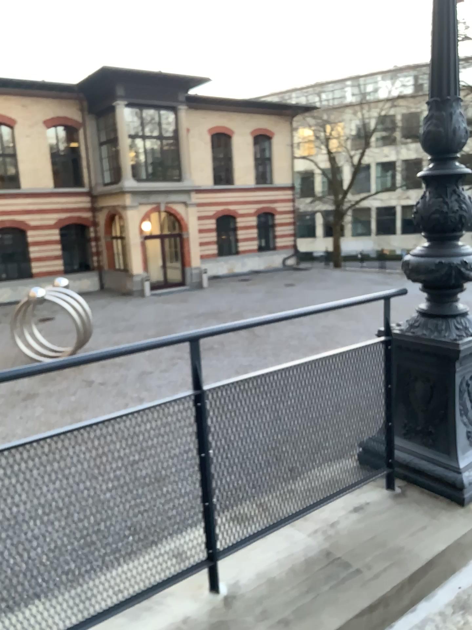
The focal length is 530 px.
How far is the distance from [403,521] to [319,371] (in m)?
0.80

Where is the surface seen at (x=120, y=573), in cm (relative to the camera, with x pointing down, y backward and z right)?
(91, -181, -39)

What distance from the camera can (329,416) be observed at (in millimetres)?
2338

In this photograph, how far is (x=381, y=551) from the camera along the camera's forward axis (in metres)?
2.19

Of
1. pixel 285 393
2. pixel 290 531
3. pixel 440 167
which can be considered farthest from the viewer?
pixel 440 167

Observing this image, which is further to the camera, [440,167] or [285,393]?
[440,167]

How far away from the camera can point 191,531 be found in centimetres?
195

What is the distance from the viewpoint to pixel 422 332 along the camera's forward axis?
260cm

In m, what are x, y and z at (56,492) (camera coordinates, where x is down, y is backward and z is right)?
(0.56, -1.62, -0.55)

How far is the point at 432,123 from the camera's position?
2484 mm

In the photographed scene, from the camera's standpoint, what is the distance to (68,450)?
162 centimetres

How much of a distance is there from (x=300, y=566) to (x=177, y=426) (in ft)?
2.68

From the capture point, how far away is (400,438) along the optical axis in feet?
8.93

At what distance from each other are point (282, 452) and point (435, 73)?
185cm

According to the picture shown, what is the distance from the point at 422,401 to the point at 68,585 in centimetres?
181

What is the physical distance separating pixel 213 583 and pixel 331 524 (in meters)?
0.66

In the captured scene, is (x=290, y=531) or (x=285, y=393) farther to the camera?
(x=290, y=531)

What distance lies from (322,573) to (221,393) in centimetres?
83

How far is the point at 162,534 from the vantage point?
1.87 meters

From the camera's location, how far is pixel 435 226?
256 centimetres

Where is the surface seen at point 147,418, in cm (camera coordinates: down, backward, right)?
(37, -177, -29)

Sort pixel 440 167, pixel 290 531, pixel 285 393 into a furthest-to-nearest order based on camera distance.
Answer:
1. pixel 440 167
2. pixel 290 531
3. pixel 285 393
